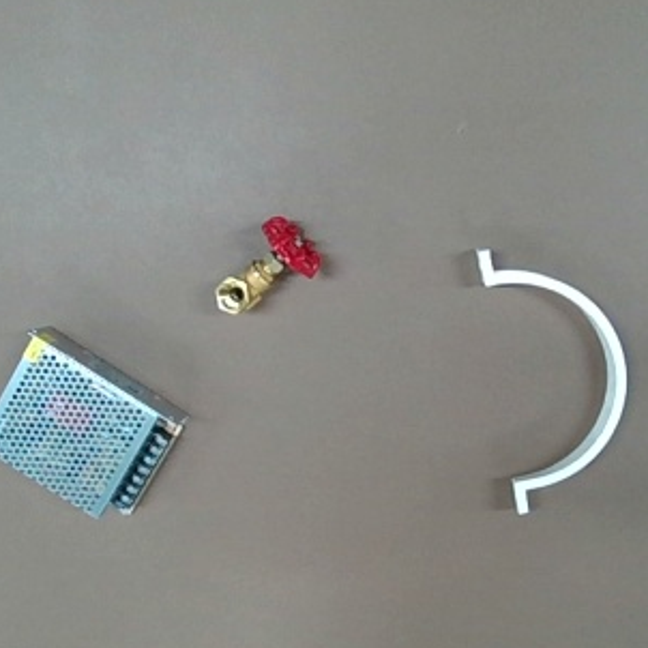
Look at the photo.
[request] Taking depth into account, what's the distance between the red-handled brass valve at pixel 295,254 and the perforated metal power supply box at pixel 76,425? Reply in plain English.
[reply] About 21.1 centimetres apart.
[request] width of the perforated metal power supply box? Reply in plain English.
[reply] It measures about 12.6 centimetres.
